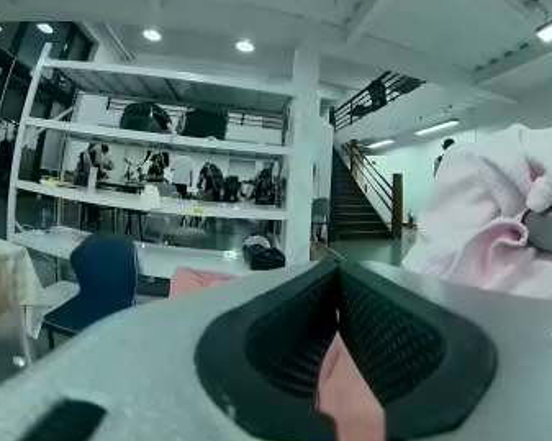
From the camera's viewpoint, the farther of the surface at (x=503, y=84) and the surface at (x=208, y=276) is the surface at (x=503, y=84).
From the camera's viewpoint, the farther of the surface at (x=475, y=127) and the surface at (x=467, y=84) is the surface at (x=475, y=127).
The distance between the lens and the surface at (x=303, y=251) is 6.8 ft.
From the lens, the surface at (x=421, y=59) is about 6.9 ft away.
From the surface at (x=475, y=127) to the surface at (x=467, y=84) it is 4.9 ft.
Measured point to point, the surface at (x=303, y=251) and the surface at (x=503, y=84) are 12.2 ft apart.
